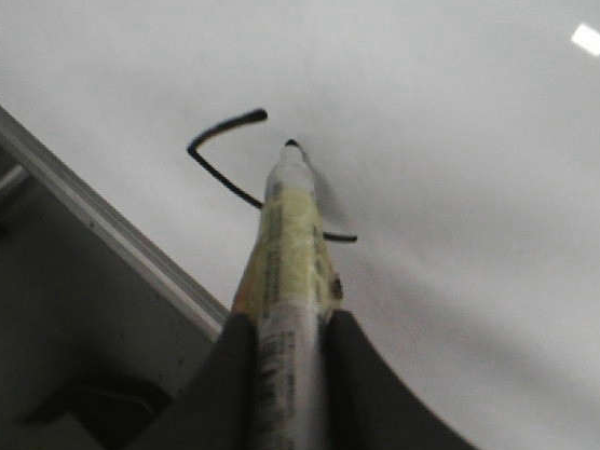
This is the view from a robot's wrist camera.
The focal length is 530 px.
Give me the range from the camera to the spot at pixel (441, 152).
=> 15.4 cm.
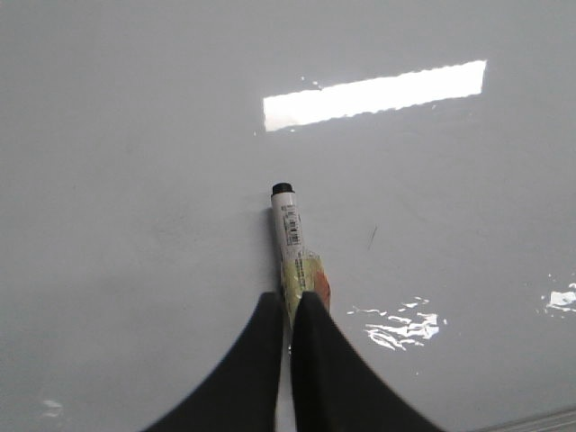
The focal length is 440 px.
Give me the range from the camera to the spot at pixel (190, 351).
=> 27.4 cm.
